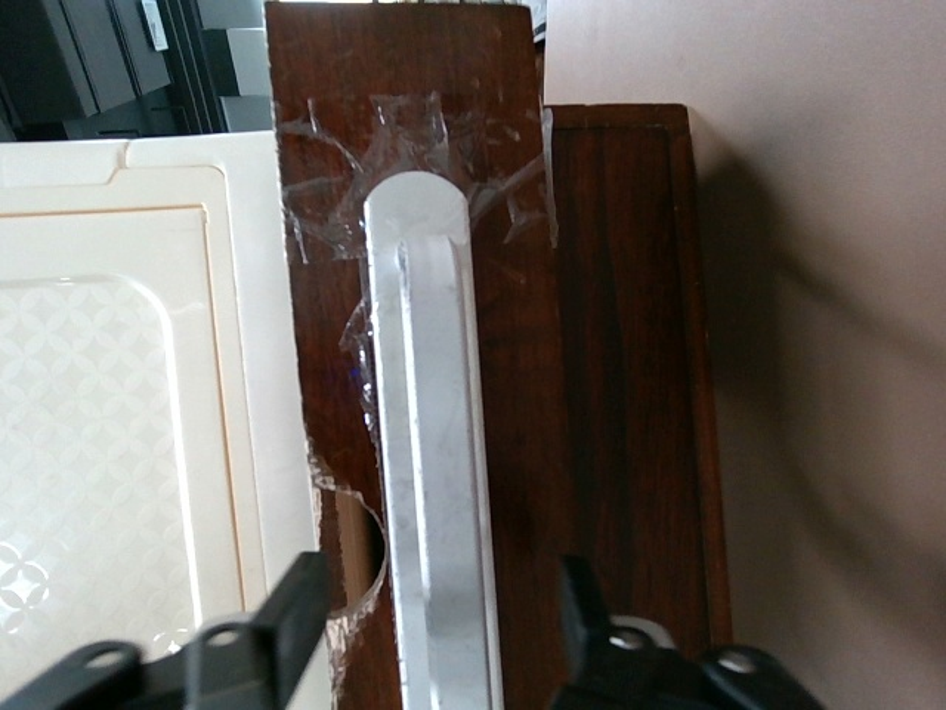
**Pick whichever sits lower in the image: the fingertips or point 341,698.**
Point 341,698.

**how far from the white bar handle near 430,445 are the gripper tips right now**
37 mm.

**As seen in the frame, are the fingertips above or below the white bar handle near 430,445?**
Below.

